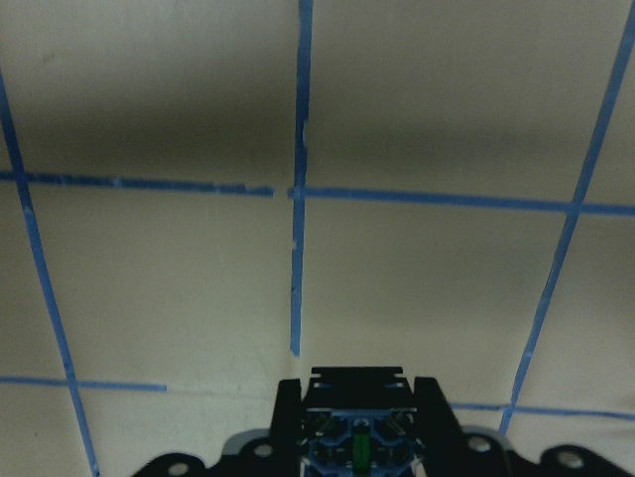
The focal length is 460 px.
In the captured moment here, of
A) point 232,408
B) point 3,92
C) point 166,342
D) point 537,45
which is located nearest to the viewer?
point 537,45

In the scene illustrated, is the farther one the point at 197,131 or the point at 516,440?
the point at 516,440

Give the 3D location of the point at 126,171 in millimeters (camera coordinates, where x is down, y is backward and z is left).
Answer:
(-55, -385, 164)

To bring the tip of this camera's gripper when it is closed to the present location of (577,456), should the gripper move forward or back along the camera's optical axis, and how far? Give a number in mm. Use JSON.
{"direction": "back", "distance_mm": 58}

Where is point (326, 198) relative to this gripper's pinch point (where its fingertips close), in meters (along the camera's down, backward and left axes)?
(-0.092, -0.230, 0.008)

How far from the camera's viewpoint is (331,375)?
157 millimetres

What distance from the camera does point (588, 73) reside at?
33.8 centimetres

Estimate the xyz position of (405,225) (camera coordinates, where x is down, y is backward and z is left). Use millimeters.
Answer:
(-11, -401, -73)

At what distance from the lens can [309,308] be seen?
0.443m

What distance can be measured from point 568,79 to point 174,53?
0.962ft

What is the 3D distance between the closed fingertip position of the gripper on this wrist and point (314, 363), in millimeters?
321

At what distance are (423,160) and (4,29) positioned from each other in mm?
331

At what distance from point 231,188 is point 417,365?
259 millimetres

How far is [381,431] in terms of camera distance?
0.442ft

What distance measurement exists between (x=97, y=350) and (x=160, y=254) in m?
0.137

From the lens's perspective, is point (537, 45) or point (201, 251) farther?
point (201, 251)

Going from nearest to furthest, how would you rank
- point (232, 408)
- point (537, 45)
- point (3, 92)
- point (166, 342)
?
point (537, 45) < point (3, 92) < point (166, 342) < point (232, 408)

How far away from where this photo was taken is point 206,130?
0.367m

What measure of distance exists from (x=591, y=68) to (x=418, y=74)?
0.127 m

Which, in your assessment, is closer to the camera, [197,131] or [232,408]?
[197,131]

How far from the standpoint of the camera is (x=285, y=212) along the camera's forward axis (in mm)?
397

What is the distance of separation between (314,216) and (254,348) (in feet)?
0.522

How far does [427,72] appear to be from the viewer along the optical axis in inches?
13.37

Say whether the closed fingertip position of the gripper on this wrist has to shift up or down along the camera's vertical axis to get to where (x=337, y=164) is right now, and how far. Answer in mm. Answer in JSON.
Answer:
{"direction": "up", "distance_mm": 118}

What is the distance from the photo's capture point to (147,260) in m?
0.423

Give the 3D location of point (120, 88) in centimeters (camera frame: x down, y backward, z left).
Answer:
(-11.5, -35.4, 15.5)

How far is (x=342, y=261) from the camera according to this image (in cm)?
42.0
